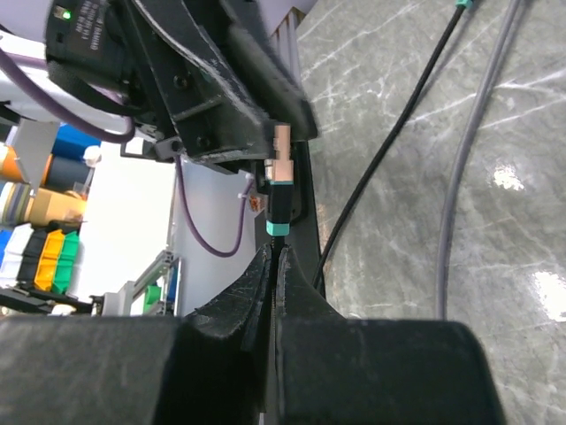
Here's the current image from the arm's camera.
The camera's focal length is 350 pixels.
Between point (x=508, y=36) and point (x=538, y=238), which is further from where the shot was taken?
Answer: Point (x=508, y=36) lies farther out.
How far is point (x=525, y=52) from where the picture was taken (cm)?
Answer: Roughly 24.4 cm from the viewpoint.
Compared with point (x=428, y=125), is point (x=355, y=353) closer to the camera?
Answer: yep
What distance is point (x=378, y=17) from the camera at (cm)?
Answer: Estimated at 39.2 cm.
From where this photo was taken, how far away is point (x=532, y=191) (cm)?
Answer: It's roughly 21.9 cm from the lens.
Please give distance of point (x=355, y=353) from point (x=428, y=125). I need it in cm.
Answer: It comes to 30.3 cm.
